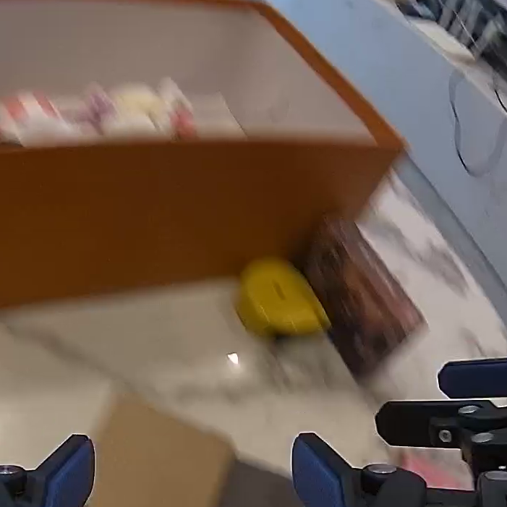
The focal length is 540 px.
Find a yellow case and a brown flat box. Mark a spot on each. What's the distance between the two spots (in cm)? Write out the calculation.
Yellow case: at (280, 297), depth ≈ 33.6 cm
Brown flat box: at (367, 297), depth ≈ 31.6 cm
Gap across the image ≈ 5.1 cm
Depth gap = 33.6 - 31.6 = 2.0 cm
Total distance = √(gap across the image² + depth gap²) = √(5.1² + 2.0²) = 5.5 cm
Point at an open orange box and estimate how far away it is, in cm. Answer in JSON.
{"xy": [78, 225], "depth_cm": 26.2}
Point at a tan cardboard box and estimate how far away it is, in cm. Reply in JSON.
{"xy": [158, 471], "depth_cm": 22.1}
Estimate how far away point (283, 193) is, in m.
0.301
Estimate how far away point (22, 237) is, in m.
0.254
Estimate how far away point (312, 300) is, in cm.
34.3
